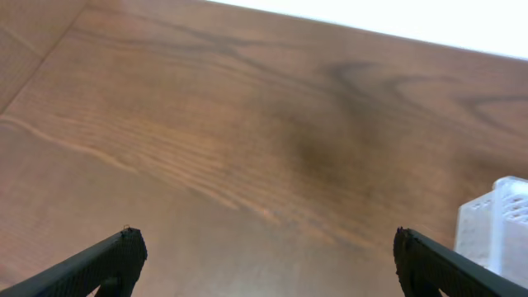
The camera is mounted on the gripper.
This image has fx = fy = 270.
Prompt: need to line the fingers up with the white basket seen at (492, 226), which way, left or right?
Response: right

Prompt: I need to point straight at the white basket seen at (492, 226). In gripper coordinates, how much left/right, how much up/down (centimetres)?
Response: 21.5 to the right, 10.4 down

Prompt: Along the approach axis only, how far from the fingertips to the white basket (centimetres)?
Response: 12.3

